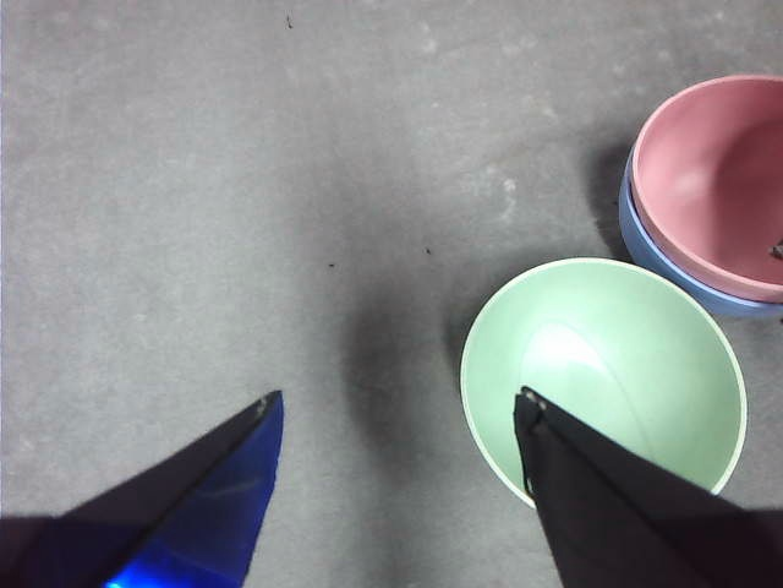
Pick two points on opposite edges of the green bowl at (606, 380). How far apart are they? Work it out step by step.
Physical span ≈ 14.6 cm
Opposite edges: (460, 390), (739, 368)
Apparent span = √((739 − 460)² + (390 − 368)²) = 280 px
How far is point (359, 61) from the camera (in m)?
0.499
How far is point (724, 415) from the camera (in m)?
0.294
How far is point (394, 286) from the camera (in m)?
0.414
